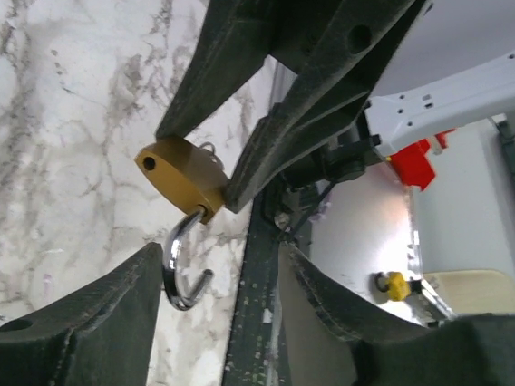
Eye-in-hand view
### Estimate depth: the brass padlock seen at x=179, y=167. Reply in plain English.
The brass padlock seen at x=179, y=167 sits about 5.9in away.

### open gripper how much for the brass padlock seen at x=179, y=167? Reply in plain English.
That'd be about 1.4in.

